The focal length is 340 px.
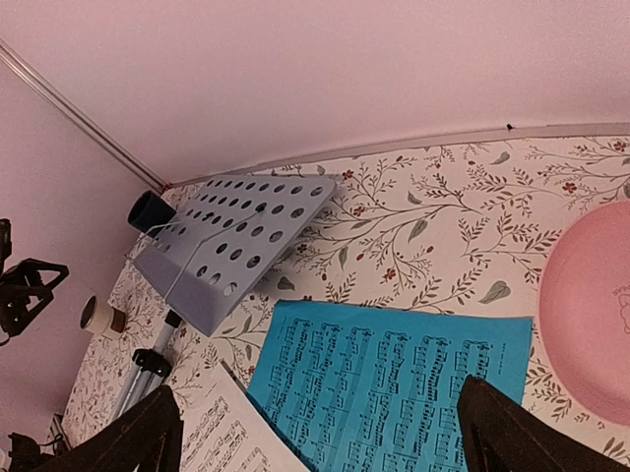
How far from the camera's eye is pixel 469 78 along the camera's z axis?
34.5 centimetres

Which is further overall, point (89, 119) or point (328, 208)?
point (89, 119)

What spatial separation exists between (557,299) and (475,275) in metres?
0.09

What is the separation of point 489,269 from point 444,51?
24.7 cm

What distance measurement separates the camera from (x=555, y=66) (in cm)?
27.6

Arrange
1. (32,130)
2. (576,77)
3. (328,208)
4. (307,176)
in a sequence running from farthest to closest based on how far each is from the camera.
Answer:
(32,130), (307,176), (328,208), (576,77)

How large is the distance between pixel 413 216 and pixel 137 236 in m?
0.79

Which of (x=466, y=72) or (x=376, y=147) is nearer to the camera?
(x=466, y=72)

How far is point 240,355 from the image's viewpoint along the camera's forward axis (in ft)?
1.33

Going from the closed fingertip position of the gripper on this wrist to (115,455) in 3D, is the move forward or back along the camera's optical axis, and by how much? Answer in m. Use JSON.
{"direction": "back", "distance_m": 0.038}

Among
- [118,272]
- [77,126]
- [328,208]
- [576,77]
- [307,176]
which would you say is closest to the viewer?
[576,77]

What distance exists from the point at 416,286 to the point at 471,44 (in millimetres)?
274

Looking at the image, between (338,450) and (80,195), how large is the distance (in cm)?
84.5

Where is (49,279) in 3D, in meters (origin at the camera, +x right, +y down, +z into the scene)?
(-0.670, 0.115, 0.654)

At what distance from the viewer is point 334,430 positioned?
0.951 ft

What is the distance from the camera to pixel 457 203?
35.5cm

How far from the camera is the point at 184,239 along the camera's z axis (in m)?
0.55

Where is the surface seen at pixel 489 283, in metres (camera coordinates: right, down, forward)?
(0.164, 0.047, 0.288)

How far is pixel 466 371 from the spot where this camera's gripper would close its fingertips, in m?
0.22

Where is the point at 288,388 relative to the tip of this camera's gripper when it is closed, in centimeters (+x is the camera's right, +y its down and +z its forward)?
(-3.2, 11.9, 25.0)

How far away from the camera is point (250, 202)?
1.721 ft

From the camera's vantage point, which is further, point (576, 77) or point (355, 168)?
point (355, 168)

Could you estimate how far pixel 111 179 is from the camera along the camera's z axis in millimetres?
800

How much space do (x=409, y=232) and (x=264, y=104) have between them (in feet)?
1.04

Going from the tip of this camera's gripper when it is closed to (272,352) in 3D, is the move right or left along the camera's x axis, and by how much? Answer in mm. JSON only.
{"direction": "left", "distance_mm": 54}

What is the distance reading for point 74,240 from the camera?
28.22 inches

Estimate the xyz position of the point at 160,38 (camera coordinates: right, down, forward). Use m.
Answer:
(-0.252, -0.317, 0.441)
